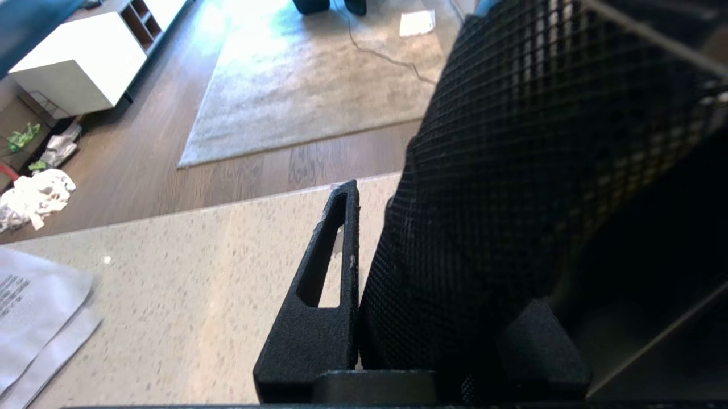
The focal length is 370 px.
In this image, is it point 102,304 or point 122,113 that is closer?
point 102,304

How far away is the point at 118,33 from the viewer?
228.9 cm

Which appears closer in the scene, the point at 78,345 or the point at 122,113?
the point at 78,345

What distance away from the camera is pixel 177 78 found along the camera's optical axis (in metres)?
2.540

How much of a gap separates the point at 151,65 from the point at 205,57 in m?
0.473

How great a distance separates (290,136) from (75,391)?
5.547 feet

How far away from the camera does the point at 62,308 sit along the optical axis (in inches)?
11.78

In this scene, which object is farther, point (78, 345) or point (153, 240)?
point (153, 240)

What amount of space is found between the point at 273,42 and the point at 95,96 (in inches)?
45.91

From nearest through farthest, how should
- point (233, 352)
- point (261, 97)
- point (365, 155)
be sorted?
point (233, 352) < point (365, 155) < point (261, 97)

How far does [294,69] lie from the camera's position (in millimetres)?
2281

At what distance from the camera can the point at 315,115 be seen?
1931 mm

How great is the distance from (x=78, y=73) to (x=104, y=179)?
63.7 centimetres

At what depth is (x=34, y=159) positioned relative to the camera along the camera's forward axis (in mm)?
2107

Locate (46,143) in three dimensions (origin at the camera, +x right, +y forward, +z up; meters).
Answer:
(-1.918, 2.192, 0.392)

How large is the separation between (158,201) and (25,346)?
1635 mm

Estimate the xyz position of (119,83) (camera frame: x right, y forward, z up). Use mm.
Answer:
(-1524, 2268, 780)

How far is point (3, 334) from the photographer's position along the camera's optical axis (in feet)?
0.968

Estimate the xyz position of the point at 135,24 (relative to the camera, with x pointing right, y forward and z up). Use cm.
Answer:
(-155.0, 246.7, 125.1)

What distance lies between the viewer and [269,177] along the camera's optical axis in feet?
5.588

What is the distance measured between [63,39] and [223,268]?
107.78 inches

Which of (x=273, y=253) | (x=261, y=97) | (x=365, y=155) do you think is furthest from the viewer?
(x=261, y=97)

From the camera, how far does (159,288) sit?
0.983 feet
